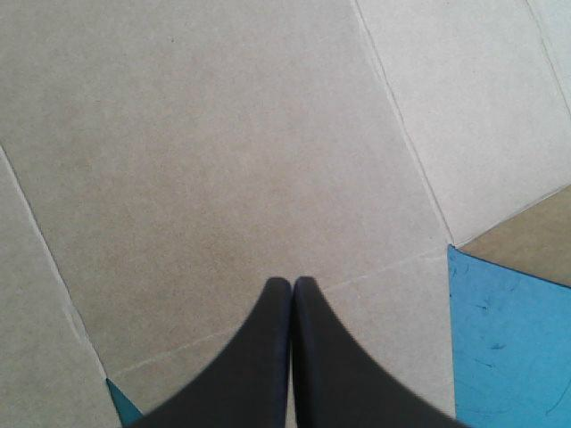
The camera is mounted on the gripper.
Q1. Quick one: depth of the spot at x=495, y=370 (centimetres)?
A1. Estimated at 23.9 cm.

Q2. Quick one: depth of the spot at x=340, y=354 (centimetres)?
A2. Estimated at 8.1 cm.

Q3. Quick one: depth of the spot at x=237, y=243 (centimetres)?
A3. Estimated at 22.2 cm.

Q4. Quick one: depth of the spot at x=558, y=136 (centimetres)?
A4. Estimated at 23.8 cm.

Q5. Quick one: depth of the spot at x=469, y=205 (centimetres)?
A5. Estimated at 23.4 cm.

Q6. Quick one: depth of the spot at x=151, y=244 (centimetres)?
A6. Estimated at 21.8 cm.

